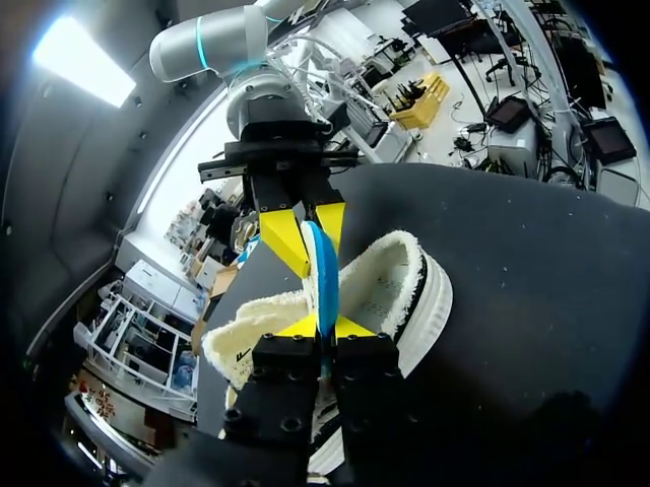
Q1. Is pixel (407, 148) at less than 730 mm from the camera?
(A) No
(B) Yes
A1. A

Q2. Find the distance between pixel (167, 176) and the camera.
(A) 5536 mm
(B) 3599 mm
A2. B

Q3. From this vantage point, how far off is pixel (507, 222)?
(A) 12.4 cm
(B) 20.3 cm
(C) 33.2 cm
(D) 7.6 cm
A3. A

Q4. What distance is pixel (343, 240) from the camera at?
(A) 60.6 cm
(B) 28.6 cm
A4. B

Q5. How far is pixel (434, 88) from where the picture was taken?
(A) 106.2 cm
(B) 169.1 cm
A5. B

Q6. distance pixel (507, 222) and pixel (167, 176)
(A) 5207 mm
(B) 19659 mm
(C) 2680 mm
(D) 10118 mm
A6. A

